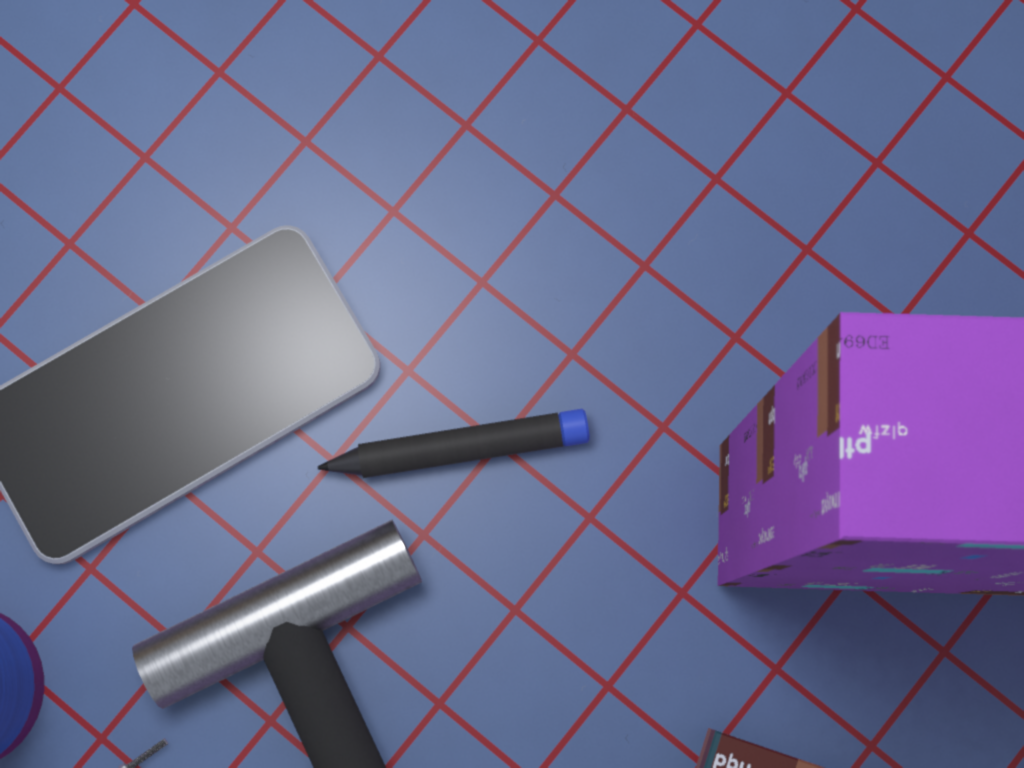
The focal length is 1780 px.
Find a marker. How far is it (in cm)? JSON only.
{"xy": [463, 444], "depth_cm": 69.3}
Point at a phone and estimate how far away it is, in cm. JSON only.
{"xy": [177, 393], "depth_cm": 70.2}
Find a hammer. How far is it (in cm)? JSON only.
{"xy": [289, 642], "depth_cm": 67.0}
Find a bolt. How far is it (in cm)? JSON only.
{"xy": [145, 755], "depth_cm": 68.5}
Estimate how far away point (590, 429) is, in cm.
70.7
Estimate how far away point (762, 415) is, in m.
0.58
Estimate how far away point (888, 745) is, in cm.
68.7
